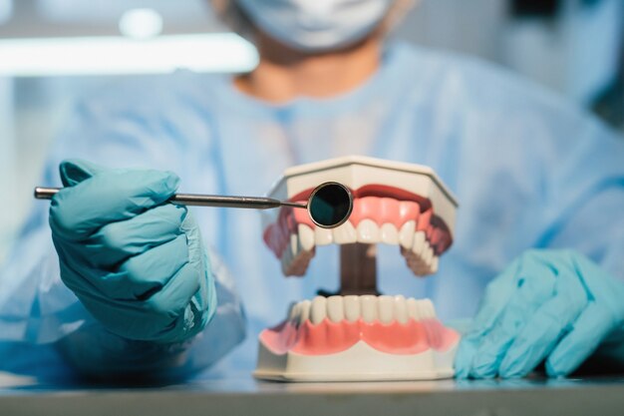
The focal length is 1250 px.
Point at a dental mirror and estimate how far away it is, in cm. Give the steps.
Location: (319, 203)
Edge pixels: (35, 194), (352, 206)
Span in the image = √((352 - 35)² + (206 - 194)²) = 317 px
Physical span ≈ 16.6 cm
Depth = focal length · physical span / span in the image = 1250 · 16.6 / 317 = 65.5 cm
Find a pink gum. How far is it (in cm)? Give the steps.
Location: (358, 332)
Edge pixels: (260, 338), (458, 336)
Span in the image = √((458 - 260)² + (338 - 336)²) = 198 px
Physical span ≈ 11.3 cm
Depth = focal length · physical span / span in the image = 1250 · 11.3 / 198 = 71.3 cm
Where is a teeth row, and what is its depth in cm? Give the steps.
Location: (365, 235)
Edge pixels: (287, 247), (429, 243)
Span in the image = √((429 - 287)² + (247 - 243)²) = 142 px
Physical span ≈ 8.2 cm
Depth = focal length · physical span / span in the image = 1250 · 8.2 / 142 = 72.2 cm
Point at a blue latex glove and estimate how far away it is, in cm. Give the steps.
Location: (132, 252)
Edge pixels: (68, 163), (191, 336)
Span in the image = √((191 - 68)² + (336 - 163)²) = 212 px
Physical span ≈ 10.7 cm
Depth = focal length · physical span / span in the image = 1250 · 10.7 / 212 = 63.1 cm
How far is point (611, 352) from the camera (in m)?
0.783
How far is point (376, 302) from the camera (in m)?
0.721
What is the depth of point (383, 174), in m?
0.718
